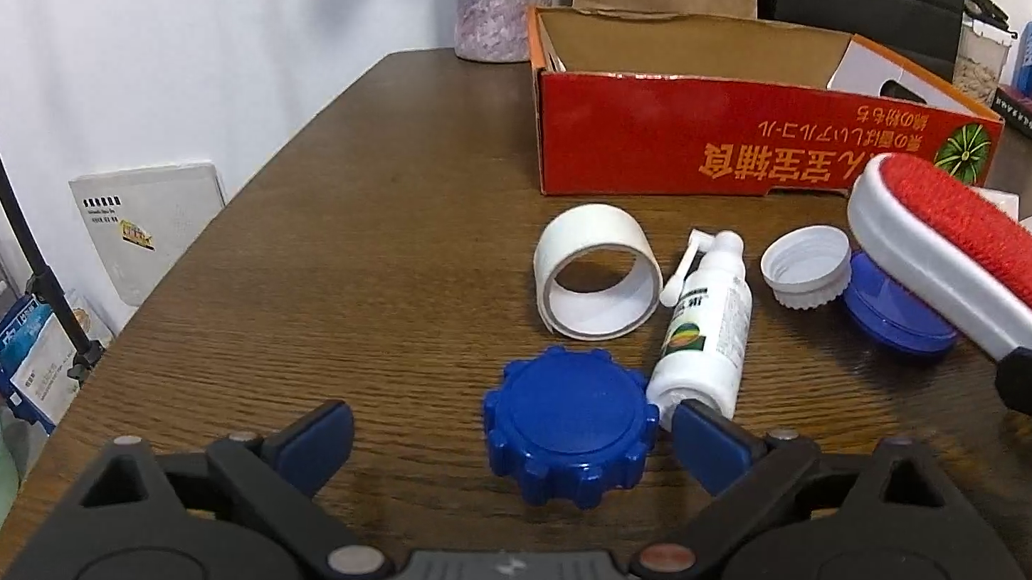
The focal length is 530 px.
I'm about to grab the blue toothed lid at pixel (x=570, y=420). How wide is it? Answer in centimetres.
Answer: 5.1cm
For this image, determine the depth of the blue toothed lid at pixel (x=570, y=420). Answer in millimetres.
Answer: 148mm
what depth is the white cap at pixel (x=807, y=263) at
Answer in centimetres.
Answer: 19.7cm
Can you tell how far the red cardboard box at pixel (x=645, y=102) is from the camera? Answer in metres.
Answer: 0.249m
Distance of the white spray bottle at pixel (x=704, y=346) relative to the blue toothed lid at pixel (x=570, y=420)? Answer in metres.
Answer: 0.047m
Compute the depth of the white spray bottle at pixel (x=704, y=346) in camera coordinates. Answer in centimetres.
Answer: 15.4cm
